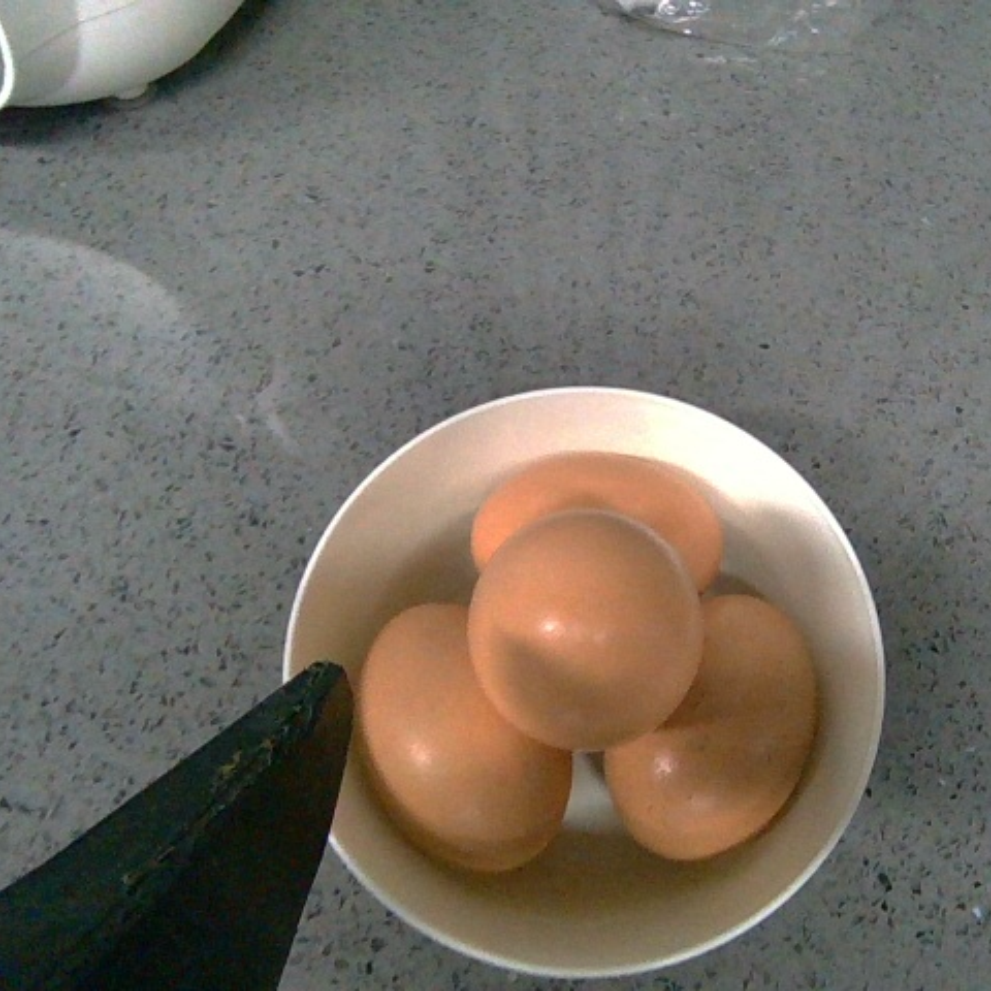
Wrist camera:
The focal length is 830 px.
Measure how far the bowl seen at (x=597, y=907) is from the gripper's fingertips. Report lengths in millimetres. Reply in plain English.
Straight-line range from the fingertips to the bowl seen at (x=597, y=907): 78 mm.
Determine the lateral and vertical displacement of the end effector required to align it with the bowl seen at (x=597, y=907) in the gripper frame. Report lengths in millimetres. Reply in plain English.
To line the gripper up with the bowl seen at (x=597, y=907) in its own frame, it should move 10 mm left and 74 mm down.
